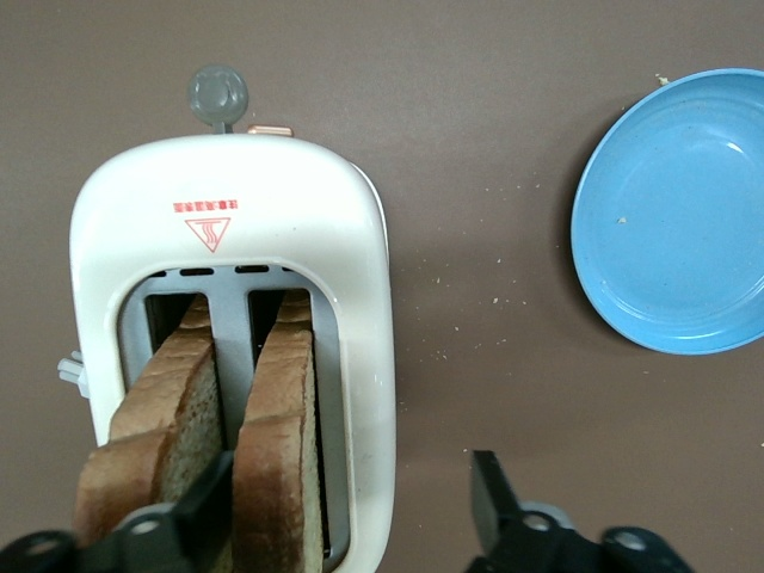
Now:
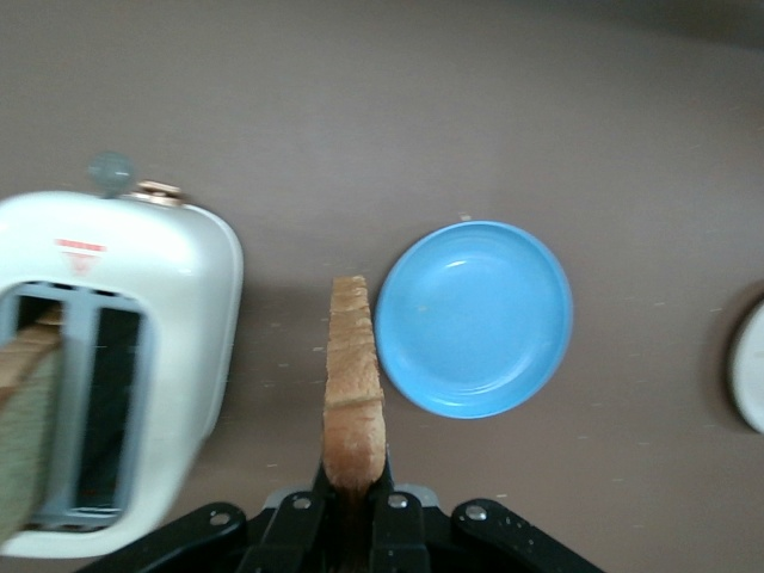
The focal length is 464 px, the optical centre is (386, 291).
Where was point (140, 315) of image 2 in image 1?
[303, 291]
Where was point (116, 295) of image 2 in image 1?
[266, 268]
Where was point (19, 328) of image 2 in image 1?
[158, 341]
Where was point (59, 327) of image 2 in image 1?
[207, 329]
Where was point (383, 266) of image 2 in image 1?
[561, 175]
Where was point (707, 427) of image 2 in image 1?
out of view
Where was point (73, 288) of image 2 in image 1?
[210, 270]
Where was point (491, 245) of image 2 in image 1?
[712, 107]
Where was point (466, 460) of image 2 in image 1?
[709, 405]
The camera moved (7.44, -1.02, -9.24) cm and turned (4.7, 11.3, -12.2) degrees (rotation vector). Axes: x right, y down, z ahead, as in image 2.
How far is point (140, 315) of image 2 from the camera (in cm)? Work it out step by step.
Match in image 1: (303, 291)
Lens distortion: small
Corrected for the turn = (303, 291) rotated by (-4.7, -11.3, 12.2) degrees = (202, 301)
Parallax in x = 202 - 140 = 62 px
Pixels from centre = 202 - 386 = -184 px
Depth = (focal length × move right - pixels from centre × move ahead) / parallax = (464 × 7.44 - (-184) × (-9.24)) / 62 = (3452.16 - 1700.16) / 62 = 1752 / 62 = 28.3 cm
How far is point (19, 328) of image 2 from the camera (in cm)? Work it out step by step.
Match in image 1: (158, 341)
Lens distortion: small
Corrected for the turn = (158, 341) rotated by (-4.7, -11.3, 12.2) degrees = (17, 322)
Parallax in y = 322 - 328 = -6 px, too small to triangulate
Depth ≈ 26.4 cm
